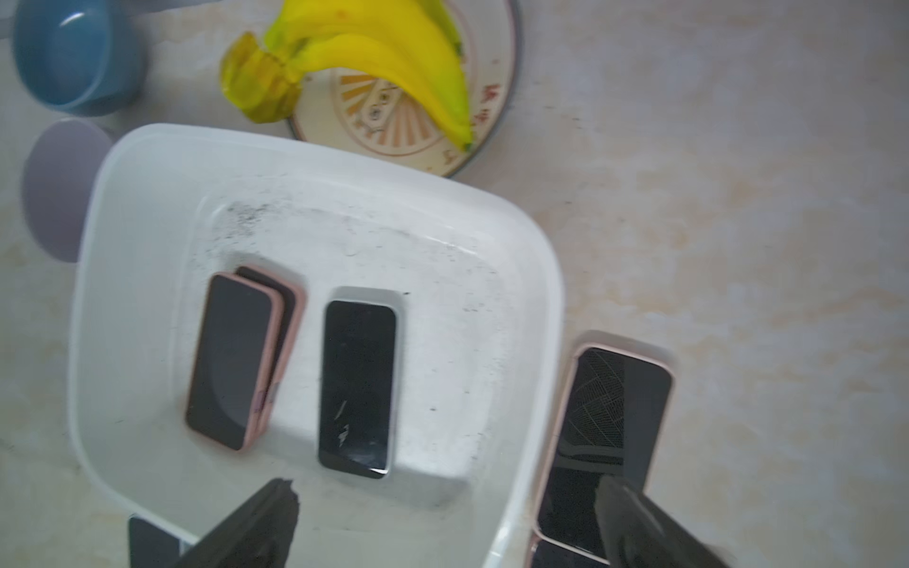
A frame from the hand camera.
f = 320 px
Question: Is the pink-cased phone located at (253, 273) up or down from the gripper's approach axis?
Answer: down

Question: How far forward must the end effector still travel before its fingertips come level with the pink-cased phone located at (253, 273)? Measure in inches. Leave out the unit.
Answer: 8.2

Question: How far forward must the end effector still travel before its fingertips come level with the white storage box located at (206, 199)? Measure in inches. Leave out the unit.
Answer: 8.5

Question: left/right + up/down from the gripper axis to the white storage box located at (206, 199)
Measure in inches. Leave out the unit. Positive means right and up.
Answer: -8.3, 1.4

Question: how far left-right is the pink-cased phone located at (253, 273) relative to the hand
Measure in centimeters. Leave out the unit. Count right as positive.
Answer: -18.3

